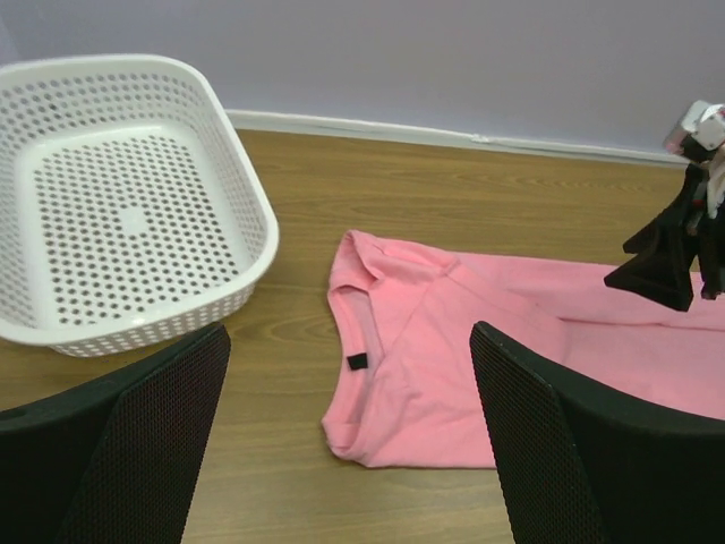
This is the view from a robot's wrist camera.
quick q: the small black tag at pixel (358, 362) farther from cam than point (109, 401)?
Yes.
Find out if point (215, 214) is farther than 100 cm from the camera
No.
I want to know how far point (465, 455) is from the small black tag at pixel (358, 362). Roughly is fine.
The distance is about 13 cm.
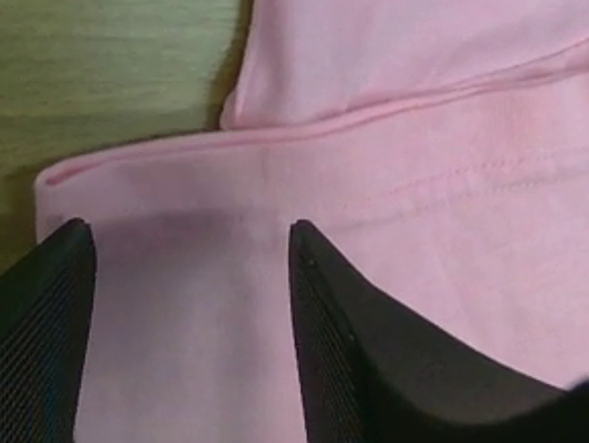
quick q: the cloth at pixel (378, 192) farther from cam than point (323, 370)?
Yes.
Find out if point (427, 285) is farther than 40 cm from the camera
No.
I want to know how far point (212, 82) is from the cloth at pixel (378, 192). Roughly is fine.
The distance is about 5 cm.
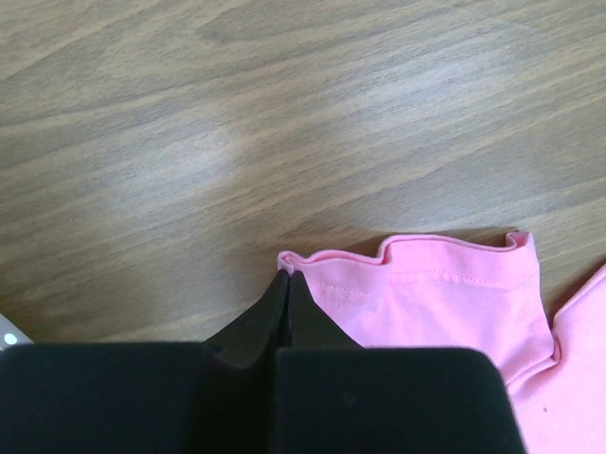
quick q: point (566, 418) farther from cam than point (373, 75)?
Yes.
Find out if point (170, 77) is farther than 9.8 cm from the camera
Yes.
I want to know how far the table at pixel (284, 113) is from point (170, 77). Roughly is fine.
The distance is about 5 cm.
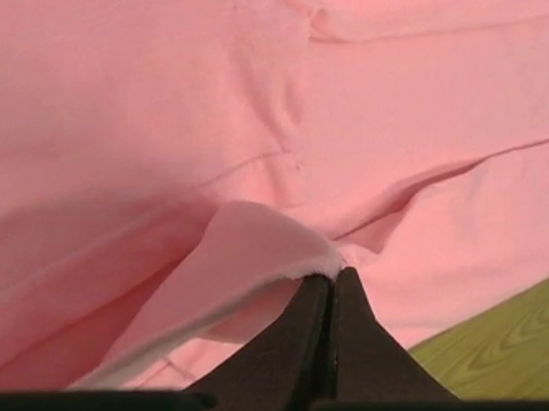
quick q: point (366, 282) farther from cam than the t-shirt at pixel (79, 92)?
Yes.
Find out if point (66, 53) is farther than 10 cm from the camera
Yes.
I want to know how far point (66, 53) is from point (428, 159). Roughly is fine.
The distance is about 18 cm.
